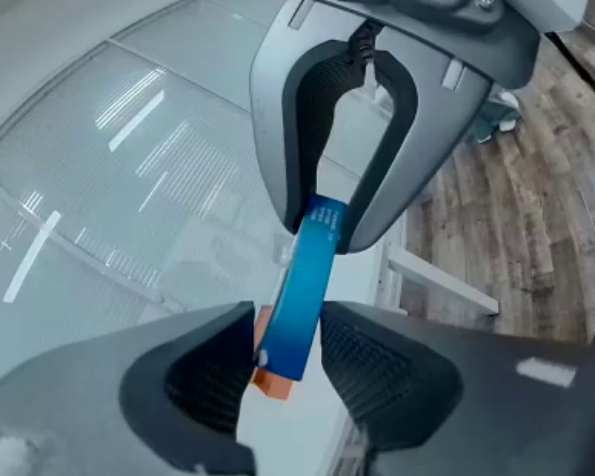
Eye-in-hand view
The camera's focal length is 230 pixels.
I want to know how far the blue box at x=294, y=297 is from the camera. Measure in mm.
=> 105
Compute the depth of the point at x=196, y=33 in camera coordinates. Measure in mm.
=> 1175
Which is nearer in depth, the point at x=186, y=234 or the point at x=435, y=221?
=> point at x=186, y=234
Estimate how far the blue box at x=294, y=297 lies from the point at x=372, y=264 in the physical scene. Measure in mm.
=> 468
